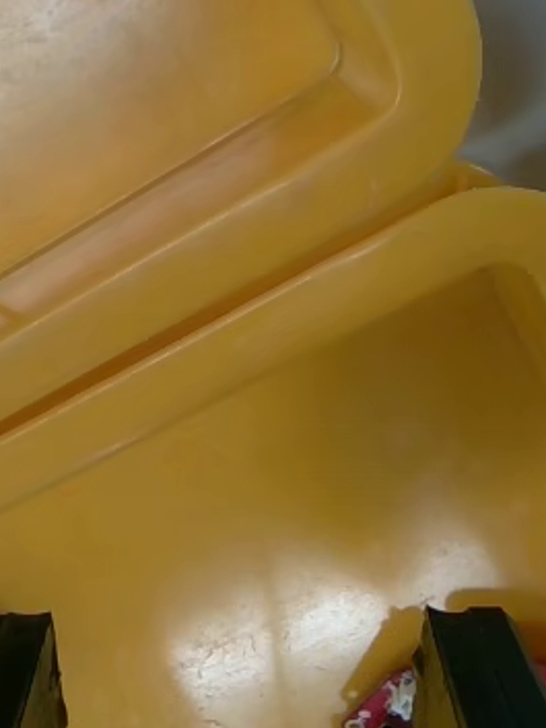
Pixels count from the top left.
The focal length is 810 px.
- camera proximity point 104,714 vs point 308,306: Point 308,306.
- nearer item, point 505,122 vs point 408,139: Point 408,139.
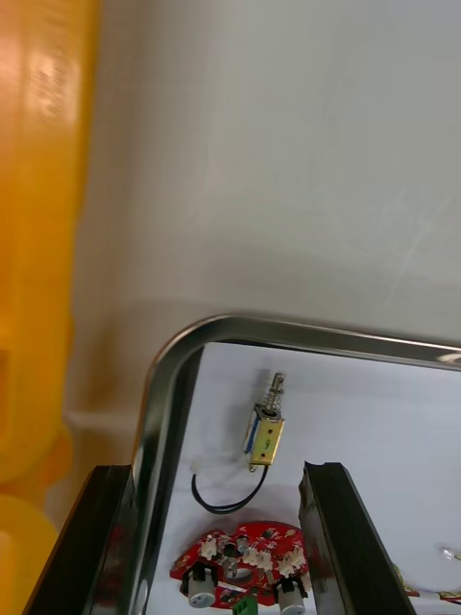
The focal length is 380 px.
- camera proximity point 435,164 vs point 65,189: Point 65,189.
- nearer item, point 429,142 vs point 75,230: Point 75,230.
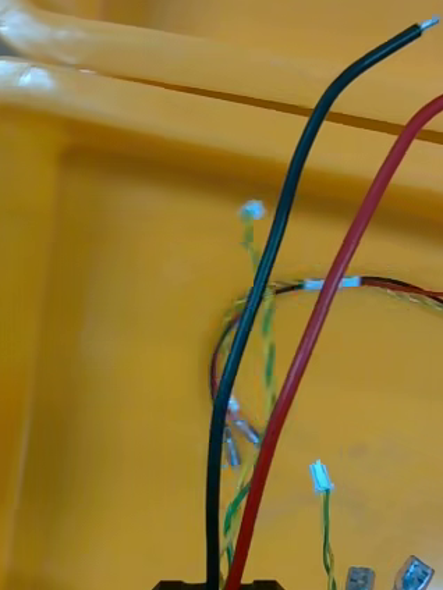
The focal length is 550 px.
- camera proximity point 185,473 vs point 396,120: Point 396,120.
- nearer item, point 105,114 vs point 410,407: Point 105,114.
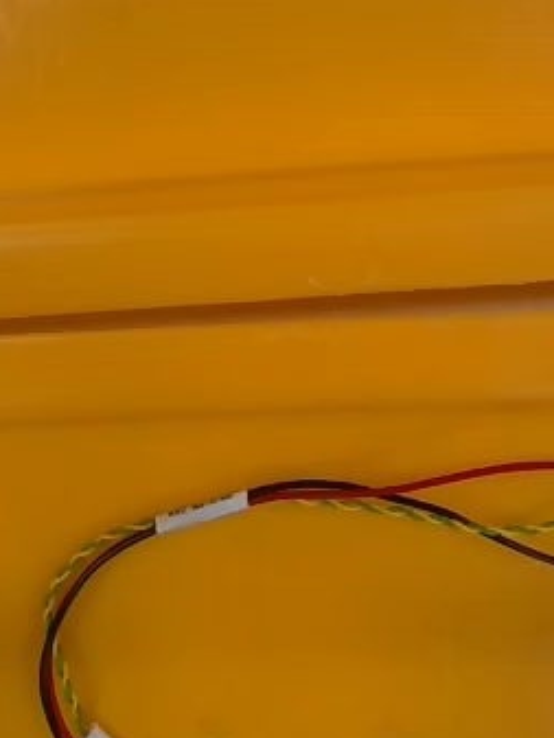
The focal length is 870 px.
- nearer item, point 3,526 vs point 443,384: Point 443,384.
